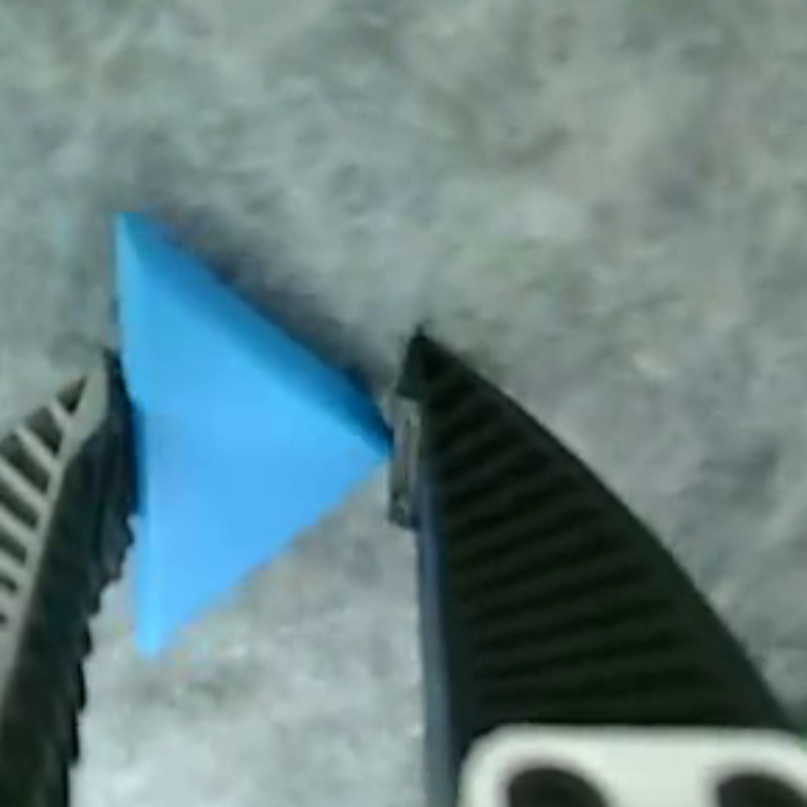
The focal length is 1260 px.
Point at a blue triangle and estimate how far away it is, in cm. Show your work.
Pixel: (221, 411)
Opposite edges: (137, 435), (386, 421)
Size in pixels = √((386 − 137)² + (435 − 421)²) = 249 px
Physical size ≈ 2.3 cm
Depth = focal length × physical size / size in pixels = 1260 × 2.3 / 249 = 11.6 cm
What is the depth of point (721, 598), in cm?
13.9
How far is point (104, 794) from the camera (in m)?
0.153
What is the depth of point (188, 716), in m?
0.143
